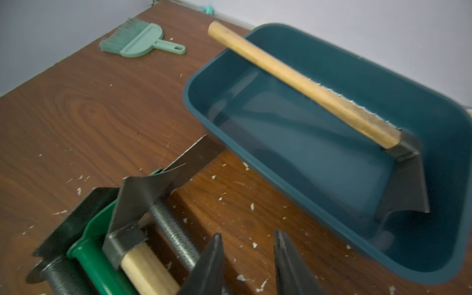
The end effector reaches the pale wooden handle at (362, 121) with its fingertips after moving 0.158 m right, 0.017 m up and 0.161 m forward.
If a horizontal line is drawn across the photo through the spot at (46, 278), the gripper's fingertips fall above it.
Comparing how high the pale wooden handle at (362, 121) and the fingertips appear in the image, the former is higher.
